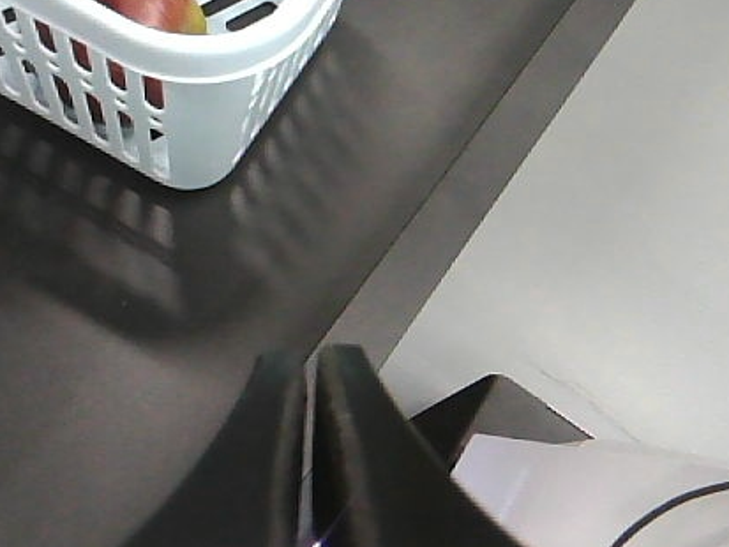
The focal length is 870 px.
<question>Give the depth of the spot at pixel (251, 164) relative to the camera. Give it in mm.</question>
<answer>Approx. 432 mm.</answer>
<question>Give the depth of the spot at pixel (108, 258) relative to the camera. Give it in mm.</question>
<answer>Approx. 398 mm.</answer>
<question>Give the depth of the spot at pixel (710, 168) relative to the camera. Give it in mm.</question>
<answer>Approx. 1421 mm.</answer>
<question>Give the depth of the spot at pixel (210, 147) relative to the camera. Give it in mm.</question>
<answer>Approx. 365 mm.</answer>
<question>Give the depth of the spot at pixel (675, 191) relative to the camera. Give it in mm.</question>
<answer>Approx. 1396 mm.</answer>
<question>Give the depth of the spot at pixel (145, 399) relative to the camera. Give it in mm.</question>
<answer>Approx. 375 mm.</answer>
